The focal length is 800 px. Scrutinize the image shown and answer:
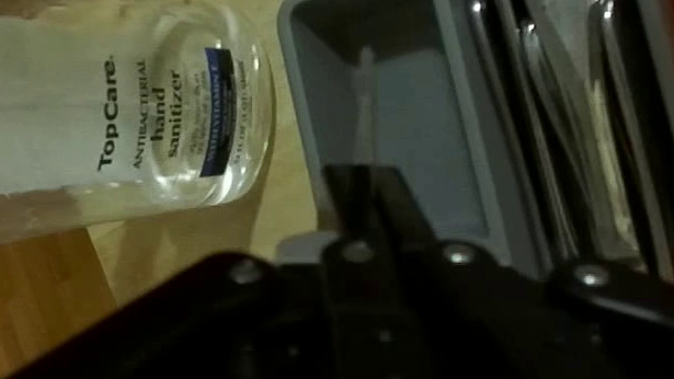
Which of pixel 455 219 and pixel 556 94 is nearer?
pixel 556 94

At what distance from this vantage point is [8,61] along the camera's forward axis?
0.792ft

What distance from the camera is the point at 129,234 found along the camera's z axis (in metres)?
0.432

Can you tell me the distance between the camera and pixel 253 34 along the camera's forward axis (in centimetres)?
37.8

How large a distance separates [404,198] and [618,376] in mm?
63

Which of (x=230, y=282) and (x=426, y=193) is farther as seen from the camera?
(x=426, y=193)

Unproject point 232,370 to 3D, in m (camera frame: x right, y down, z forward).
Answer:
(-0.016, 0.027, 0.122)

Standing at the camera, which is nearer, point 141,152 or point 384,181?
point 384,181

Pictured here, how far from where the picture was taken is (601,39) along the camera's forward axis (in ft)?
0.950

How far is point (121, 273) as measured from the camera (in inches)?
17.22

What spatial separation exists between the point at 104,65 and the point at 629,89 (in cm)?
17.7

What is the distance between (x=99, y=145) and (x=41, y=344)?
1561 millimetres

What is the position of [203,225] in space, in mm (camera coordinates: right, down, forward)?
(-69, 18, 409)

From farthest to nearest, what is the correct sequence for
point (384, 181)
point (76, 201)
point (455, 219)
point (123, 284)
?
point (123, 284), point (455, 219), point (76, 201), point (384, 181)

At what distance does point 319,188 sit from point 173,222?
0.405 ft

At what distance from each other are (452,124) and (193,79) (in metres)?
0.110

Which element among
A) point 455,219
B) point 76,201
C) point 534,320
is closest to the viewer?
point 534,320

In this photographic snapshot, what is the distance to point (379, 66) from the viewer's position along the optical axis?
1.175 ft

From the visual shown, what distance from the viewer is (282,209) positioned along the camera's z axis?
389mm

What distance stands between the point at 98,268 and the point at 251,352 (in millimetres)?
1562

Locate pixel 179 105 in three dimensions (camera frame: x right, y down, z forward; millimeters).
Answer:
(-62, -33, 311)

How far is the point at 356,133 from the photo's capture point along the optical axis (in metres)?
0.351

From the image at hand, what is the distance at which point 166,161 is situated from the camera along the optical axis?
31.1 centimetres
